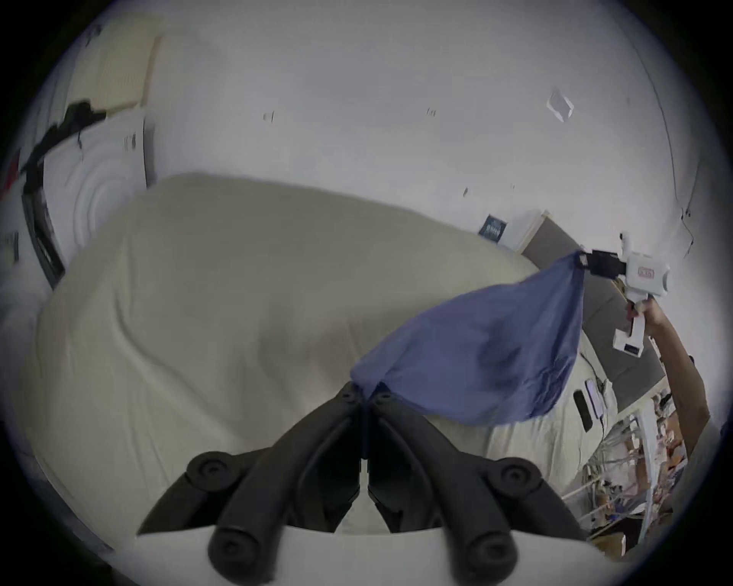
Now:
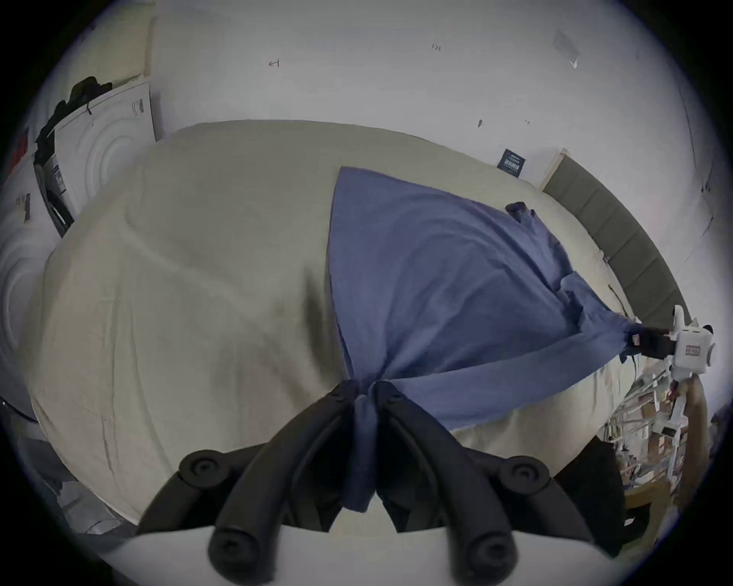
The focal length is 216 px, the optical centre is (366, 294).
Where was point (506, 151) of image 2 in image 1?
[489, 217]
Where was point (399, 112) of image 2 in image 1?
[387, 181]
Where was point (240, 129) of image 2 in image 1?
[228, 193]
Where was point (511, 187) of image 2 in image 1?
[490, 264]
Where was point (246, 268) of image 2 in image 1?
[248, 412]
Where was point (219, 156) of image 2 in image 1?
[206, 242]
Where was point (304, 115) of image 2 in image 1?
[293, 178]
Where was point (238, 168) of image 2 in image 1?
[225, 268]
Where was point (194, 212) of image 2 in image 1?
[187, 331]
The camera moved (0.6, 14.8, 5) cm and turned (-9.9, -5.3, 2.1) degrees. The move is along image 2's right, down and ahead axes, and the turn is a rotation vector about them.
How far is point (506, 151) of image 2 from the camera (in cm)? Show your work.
Same point in image 1: (489, 217)
Lens distortion: too large to triangulate
Depth ≈ 86.3 cm
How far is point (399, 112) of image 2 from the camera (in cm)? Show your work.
Same point in image 1: (387, 181)
Lens distortion: too large to triangulate
Depth ≈ 73.6 cm
